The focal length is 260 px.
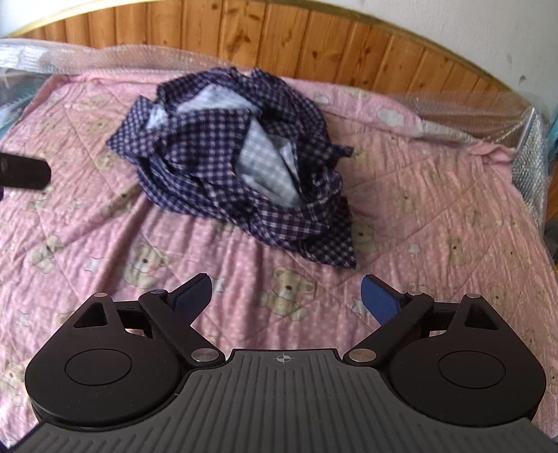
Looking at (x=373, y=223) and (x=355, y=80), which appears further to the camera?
(x=355, y=80)

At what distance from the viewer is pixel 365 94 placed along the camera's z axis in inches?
19.58

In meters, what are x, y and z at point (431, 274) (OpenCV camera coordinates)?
(0.205, 0.067, 0.313)

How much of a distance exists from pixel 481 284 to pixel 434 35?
51.7 cm

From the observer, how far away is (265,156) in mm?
277

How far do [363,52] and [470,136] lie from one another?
36.1 centimetres

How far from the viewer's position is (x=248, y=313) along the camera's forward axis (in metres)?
0.255

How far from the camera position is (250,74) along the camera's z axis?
1.647ft

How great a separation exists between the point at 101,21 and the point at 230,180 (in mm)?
569

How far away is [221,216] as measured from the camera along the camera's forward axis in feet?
1.000

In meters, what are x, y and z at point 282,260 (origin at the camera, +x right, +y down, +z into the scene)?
(0.003, 0.038, 0.298)

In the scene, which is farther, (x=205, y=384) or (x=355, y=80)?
(x=355, y=80)

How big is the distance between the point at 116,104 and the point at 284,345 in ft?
1.766

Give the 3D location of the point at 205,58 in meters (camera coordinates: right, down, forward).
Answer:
(-0.160, -0.357, 0.471)

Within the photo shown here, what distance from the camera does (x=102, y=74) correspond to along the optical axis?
46.0 centimetres

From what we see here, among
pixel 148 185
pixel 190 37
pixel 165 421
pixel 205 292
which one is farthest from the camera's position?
pixel 190 37

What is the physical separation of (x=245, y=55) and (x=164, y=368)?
0.592 m

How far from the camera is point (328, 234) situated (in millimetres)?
300

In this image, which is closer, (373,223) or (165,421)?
(165,421)

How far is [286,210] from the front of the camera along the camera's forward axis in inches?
10.14

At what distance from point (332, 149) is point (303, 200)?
7.4cm

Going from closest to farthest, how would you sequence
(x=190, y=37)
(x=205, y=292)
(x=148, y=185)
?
(x=205, y=292)
(x=148, y=185)
(x=190, y=37)

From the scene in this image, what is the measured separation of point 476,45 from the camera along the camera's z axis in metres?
0.377
